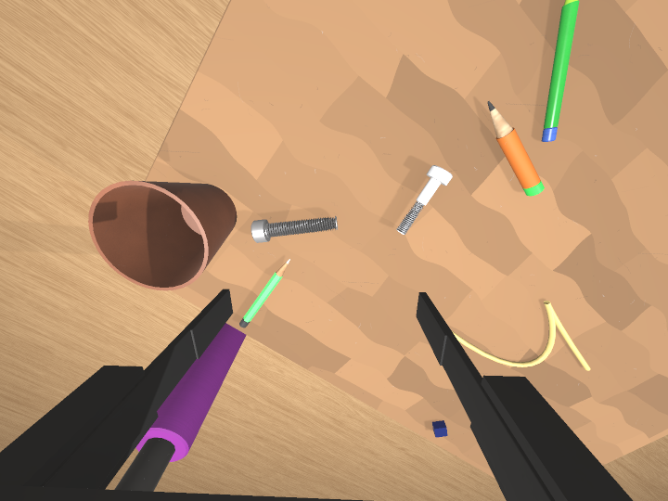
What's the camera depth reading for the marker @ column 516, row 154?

Its depth is about 23.3 cm.

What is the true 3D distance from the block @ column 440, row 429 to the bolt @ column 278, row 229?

The distance is about 40.5 cm.

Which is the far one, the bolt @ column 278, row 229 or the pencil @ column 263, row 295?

The pencil, I'd say.

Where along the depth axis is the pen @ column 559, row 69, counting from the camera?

Somewhere near 21.2 cm.

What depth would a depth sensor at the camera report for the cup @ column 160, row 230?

Roughly 24.4 cm.

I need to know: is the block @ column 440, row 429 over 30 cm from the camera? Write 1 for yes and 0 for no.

1

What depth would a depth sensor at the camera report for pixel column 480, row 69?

22.1 cm.

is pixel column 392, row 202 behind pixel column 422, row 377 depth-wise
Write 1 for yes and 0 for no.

0

